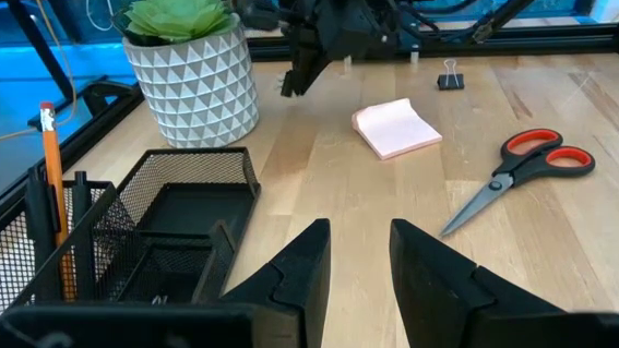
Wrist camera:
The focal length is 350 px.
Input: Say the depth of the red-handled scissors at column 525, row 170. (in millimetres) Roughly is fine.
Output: 323 mm
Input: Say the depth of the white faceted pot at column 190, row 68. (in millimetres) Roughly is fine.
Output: 358 mm
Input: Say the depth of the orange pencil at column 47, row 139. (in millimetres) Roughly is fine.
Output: 222 mm
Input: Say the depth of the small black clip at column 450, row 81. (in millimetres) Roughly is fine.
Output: 478 mm
